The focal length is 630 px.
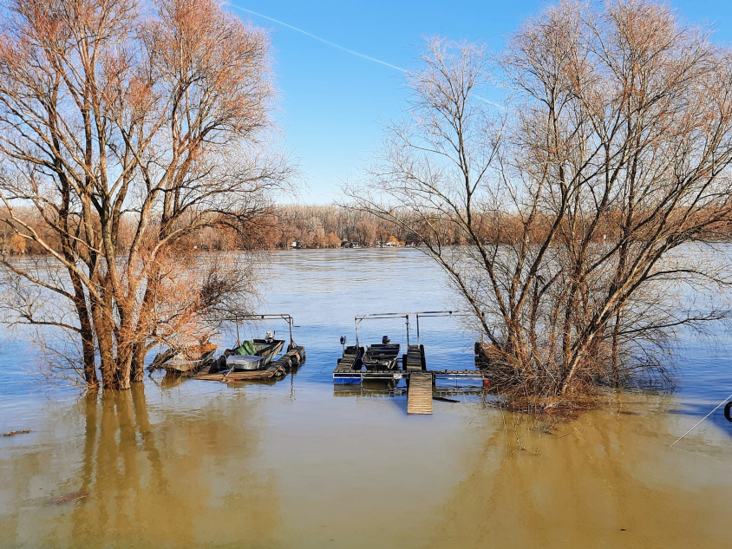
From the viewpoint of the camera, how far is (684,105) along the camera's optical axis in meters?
17.0

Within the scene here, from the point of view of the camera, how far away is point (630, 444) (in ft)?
50.4

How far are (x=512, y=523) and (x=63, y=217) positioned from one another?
54.4ft

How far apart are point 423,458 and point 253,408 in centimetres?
685

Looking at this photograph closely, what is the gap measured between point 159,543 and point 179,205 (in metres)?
14.1

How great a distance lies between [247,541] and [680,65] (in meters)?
15.2

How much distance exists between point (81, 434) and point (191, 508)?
674 centimetres

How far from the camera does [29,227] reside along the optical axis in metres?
18.4

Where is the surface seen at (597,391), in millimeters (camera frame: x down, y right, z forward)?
(3680, 7228, 19909)

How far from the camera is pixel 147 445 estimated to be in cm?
1573

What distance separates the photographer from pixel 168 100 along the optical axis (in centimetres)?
2048

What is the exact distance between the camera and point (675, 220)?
1799 centimetres

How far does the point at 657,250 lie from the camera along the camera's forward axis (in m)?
17.9

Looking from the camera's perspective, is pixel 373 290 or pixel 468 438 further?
pixel 373 290

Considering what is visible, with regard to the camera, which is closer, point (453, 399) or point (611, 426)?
point (611, 426)

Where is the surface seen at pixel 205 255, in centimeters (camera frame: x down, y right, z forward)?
(-72, -615, 2388)

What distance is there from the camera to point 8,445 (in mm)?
15764

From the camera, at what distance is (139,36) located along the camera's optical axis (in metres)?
20.4

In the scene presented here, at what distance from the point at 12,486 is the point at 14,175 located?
33.0 feet

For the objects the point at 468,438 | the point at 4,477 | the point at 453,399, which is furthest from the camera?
the point at 453,399

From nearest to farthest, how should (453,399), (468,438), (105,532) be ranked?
(105,532) < (468,438) < (453,399)

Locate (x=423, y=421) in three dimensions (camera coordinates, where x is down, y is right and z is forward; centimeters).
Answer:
(412, 161, 1768)

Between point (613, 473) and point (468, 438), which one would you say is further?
point (468, 438)
